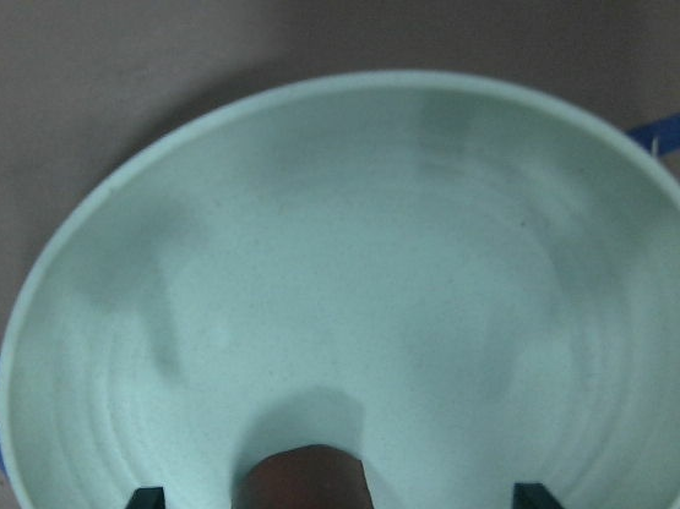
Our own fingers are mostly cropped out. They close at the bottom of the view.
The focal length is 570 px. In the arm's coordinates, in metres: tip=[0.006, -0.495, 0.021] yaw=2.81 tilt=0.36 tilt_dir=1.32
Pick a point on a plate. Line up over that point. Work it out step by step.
Plate: pixel (408, 269)
Spot straight below the gripper: (335, 498)
Error right in the picture ≈ 0.022 m
Error up in the picture ≈ 0.060 m
Picture right, in the arm's axes = (cos(yaw), sin(yaw)) = (cos(2.81), sin(2.81)) = (-0.946, 0.326)
Picture up, in the arm's axes = (-sin(yaw), cos(yaw)) = (-0.326, -0.946)
Move = error right · picture right + error up · picture up = 0.022 · (-0.946, 0.326) + 0.060 · (-0.326, -0.946) = (-0.040, -0.050) m
Goal = tip + move = (0.006, -0.495) + (-0.040, -0.050) = (-0.034, -0.545) m
Distance to move = √((-0.040)² + (-0.050)²) = 0.064 m
Lined up already (within 0.02 m)? 0.064 ≥ 0.02, so no
